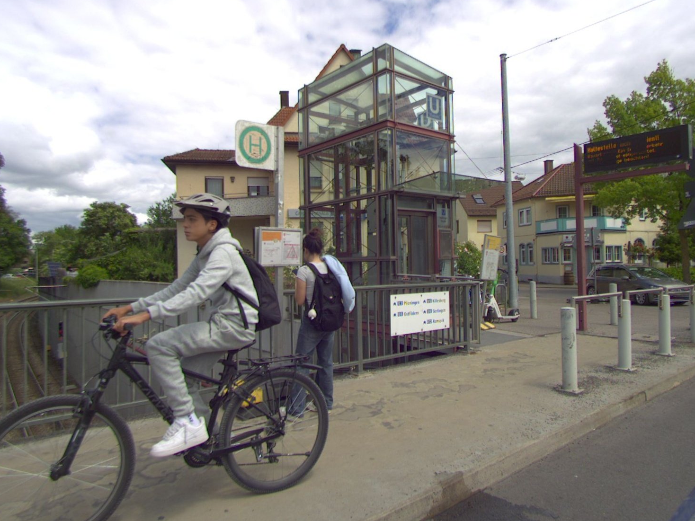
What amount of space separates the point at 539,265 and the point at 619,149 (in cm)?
3284

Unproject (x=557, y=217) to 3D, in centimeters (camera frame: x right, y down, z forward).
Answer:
(1633, -323, 3687)

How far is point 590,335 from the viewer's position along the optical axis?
27.0 feet

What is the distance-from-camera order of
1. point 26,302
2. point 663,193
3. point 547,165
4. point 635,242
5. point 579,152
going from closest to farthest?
point 26,302 < point 579,152 < point 663,193 < point 635,242 < point 547,165

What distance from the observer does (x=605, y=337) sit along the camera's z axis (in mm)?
7996

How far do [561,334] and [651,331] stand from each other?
2008 millimetres

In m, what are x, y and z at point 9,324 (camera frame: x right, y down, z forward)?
(-2.46, 0.45, 3.38)

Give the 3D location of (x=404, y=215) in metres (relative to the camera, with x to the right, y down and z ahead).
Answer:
(1.08, -0.83, 8.89)

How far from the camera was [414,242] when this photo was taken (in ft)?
29.6

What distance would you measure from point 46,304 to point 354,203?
6.87m

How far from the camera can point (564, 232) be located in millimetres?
36237

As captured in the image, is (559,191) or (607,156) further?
(559,191)

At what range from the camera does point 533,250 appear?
40907 mm

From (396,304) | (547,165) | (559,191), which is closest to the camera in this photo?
(396,304)

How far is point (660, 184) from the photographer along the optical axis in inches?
904

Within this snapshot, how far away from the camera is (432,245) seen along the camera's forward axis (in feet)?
30.5

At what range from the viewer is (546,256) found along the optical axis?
38656mm

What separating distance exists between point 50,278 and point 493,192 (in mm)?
46571

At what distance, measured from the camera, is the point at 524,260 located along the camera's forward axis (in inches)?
1676

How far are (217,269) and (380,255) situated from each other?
6.36m

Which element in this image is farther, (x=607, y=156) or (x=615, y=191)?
(x=615, y=191)

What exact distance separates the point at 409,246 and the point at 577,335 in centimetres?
323

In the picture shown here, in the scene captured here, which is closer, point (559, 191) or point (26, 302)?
point (26, 302)
